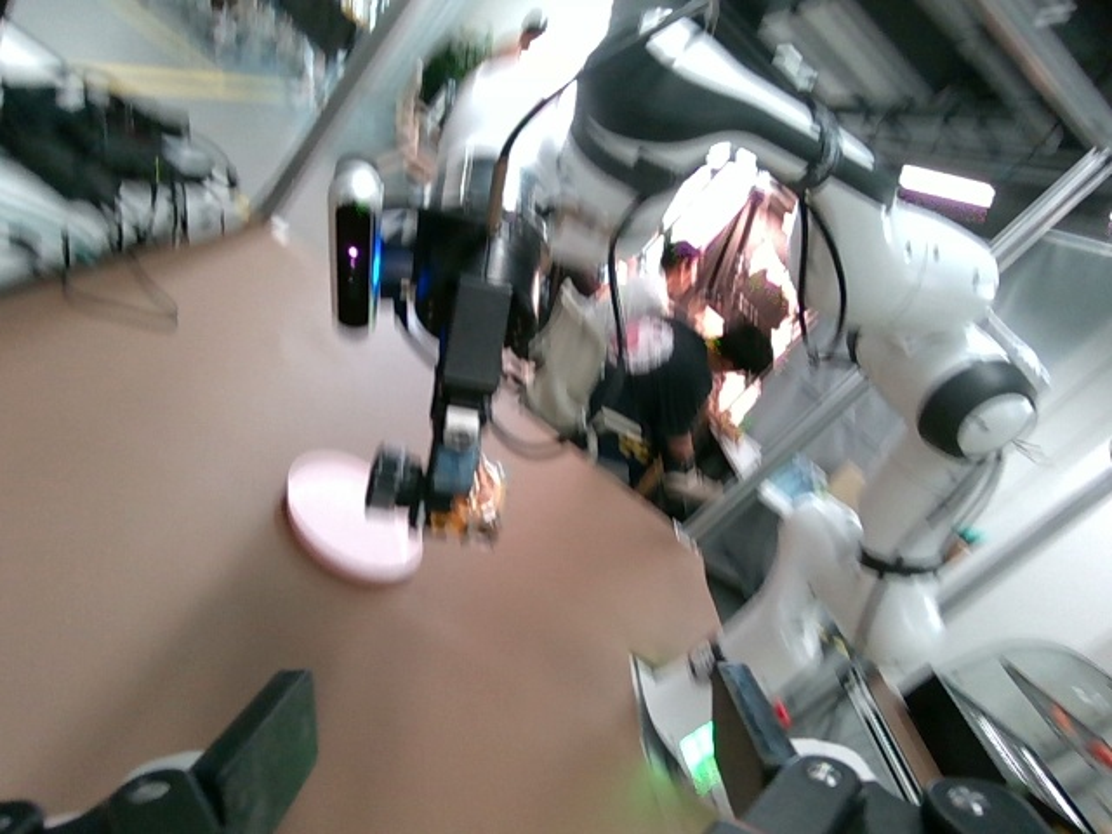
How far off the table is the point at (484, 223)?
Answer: 439 mm
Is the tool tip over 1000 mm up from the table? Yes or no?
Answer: no
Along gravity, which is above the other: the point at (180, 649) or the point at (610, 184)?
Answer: the point at (610, 184)
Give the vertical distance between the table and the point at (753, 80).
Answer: 624 mm
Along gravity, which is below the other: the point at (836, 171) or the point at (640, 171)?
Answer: the point at (640, 171)
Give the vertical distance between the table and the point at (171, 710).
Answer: 0 mm
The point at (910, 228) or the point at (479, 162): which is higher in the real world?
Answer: the point at (910, 228)
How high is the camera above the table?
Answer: 518 mm
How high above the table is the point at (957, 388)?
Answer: 581 mm
